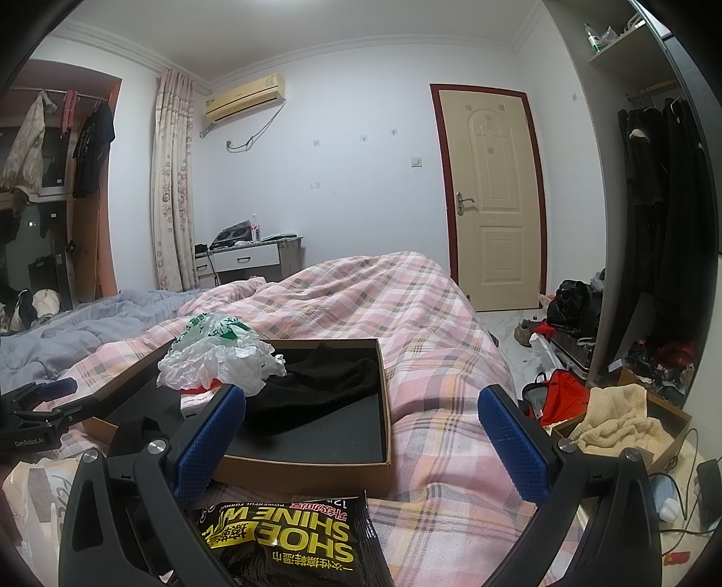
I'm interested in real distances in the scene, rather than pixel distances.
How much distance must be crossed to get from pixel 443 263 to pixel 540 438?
2231 millimetres

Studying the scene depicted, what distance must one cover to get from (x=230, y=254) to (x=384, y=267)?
158.1 centimetres

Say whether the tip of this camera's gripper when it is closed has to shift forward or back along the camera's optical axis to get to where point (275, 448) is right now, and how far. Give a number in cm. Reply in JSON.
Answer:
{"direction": "forward", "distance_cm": 7.6}

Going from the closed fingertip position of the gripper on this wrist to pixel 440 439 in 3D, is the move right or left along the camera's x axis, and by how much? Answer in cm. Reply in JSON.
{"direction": "right", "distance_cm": 5.8}

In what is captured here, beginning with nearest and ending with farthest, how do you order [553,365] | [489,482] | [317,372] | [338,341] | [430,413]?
[489,482] → [430,413] → [317,372] → [338,341] → [553,365]

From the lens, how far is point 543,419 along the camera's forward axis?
2.655 ft

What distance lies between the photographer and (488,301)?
2190mm

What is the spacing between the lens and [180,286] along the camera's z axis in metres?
1.74

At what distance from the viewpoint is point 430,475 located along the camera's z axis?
0.15 metres

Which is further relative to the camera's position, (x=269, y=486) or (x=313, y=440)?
(x=313, y=440)

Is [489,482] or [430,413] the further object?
[430,413]

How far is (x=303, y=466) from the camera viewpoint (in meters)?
0.15

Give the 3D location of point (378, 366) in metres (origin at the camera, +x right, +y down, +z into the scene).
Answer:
(0.022, 0.064, 0.310)

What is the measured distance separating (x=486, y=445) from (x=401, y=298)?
0.47 m

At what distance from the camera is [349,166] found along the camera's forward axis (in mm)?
2031

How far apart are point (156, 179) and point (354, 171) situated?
5.095ft

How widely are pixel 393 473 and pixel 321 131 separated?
2423mm

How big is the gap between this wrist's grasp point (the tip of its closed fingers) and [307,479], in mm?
80

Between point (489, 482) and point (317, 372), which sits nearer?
point (489, 482)

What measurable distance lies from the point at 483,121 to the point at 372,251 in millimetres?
1498

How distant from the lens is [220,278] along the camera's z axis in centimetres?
201.3

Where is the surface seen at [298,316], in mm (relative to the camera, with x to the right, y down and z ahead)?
(-112, 13, 504)

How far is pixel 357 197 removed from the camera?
2100mm

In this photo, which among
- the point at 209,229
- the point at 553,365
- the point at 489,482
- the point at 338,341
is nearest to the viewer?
the point at 489,482

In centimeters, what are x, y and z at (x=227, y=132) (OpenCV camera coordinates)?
(-122.8, -165.1, 200.7)

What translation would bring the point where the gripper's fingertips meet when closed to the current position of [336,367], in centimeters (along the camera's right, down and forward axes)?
(-2.8, 3.5, 20.5)

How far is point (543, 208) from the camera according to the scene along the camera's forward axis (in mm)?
1875
